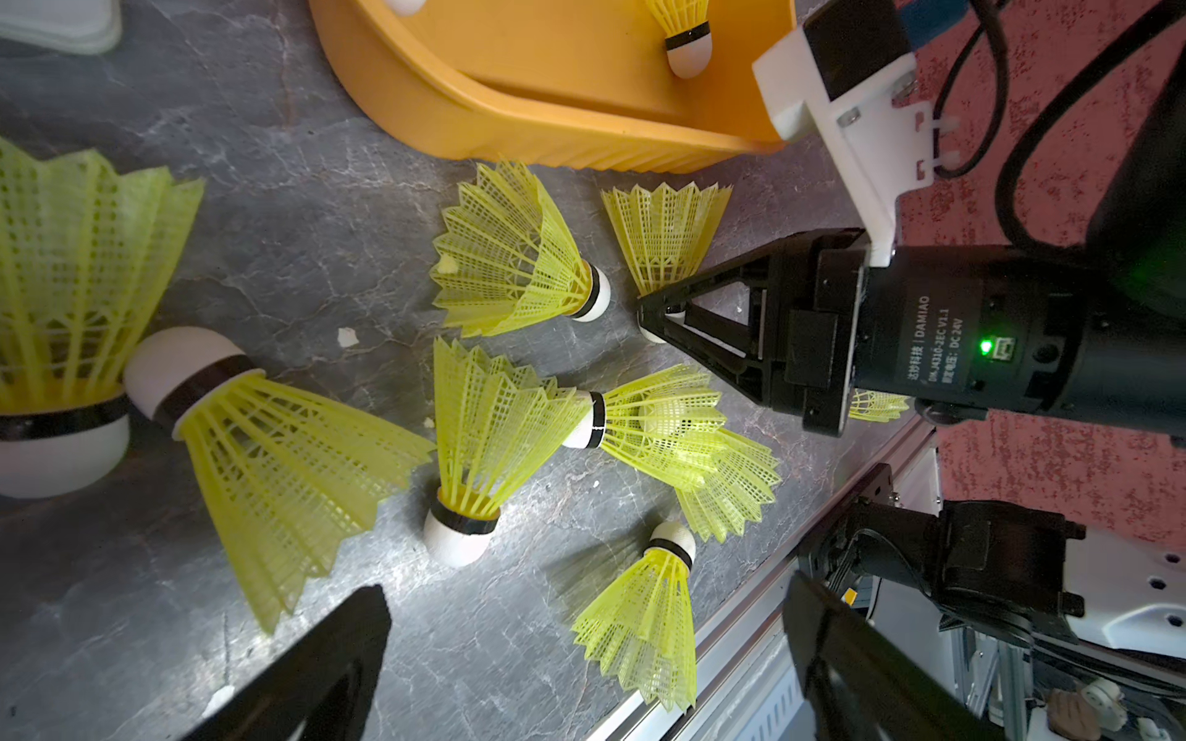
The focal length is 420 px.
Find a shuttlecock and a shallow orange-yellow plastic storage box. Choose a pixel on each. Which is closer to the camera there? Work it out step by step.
Shuttlecock: pixel (96, 227), depth ~ 8.8 cm
Shallow orange-yellow plastic storage box: pixel (533, 81), depth ~ 20.1 cm
Depths: 8.8 < 20.1
Closer: shuttlecock
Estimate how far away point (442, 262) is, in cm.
17.7
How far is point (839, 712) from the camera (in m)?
0.08
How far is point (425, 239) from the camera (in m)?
0.17
